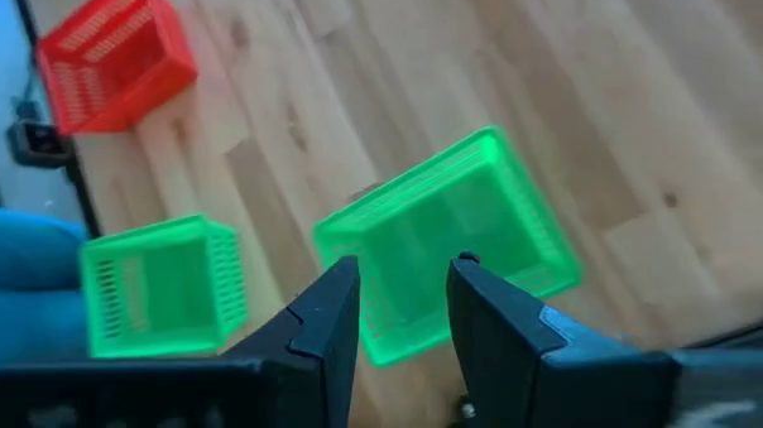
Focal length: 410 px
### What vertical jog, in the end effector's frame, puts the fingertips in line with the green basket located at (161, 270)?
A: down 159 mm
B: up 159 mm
A

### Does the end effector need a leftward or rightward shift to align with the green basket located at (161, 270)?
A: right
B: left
B

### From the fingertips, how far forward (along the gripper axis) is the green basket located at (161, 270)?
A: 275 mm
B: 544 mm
A

